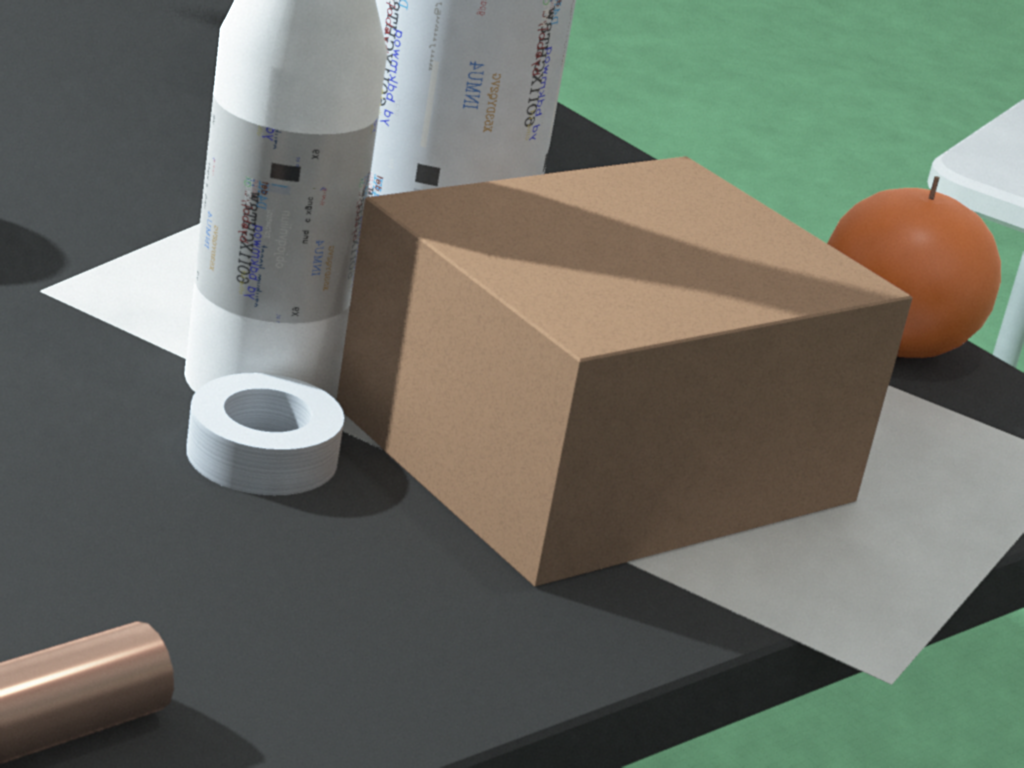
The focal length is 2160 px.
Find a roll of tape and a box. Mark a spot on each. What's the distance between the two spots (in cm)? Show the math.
Roll of tape: at (264, 434), depth: about 75.9 cm
Box: at (614, 360), depth: about 70.4 cm
Offset in the image plane: about 12.3 cm
Depth offset = 75.9 - 70.4 = 5.5 cm
Straight-line distance = sqrt(offset in the image plane^2 + depth offset^2) = sqrt(12.3^2 + 5.5^2) = 13.5 cm
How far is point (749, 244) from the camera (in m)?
0.801
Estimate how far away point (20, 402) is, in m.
0.789
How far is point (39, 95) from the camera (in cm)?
105.1
